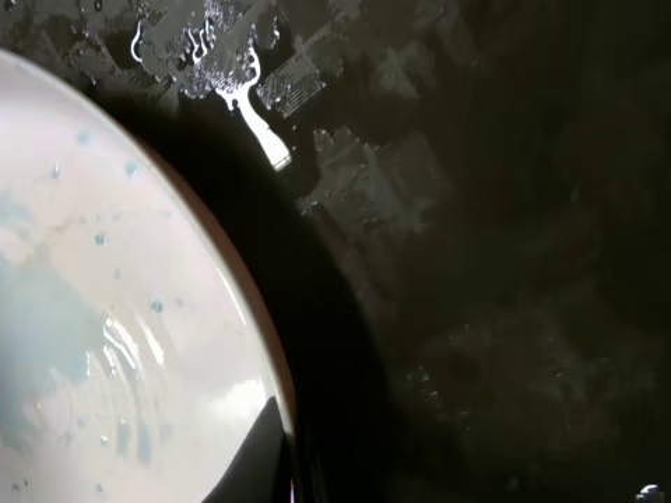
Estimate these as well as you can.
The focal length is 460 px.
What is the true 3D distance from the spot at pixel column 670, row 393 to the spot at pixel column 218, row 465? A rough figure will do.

9 centimetres.

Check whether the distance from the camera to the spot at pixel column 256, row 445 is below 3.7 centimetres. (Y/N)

N.

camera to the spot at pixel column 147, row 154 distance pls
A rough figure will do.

9 centimetres.

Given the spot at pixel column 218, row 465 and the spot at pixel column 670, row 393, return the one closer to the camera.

The spot at pixel column 670, row 393.

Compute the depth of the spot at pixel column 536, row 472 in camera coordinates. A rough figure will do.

9 centimetres.

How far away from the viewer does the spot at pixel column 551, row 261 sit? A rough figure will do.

8 centimetres.

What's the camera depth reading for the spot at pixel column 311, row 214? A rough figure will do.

9 centimetres.

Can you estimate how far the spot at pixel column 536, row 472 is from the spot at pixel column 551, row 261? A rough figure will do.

4 centimetres.

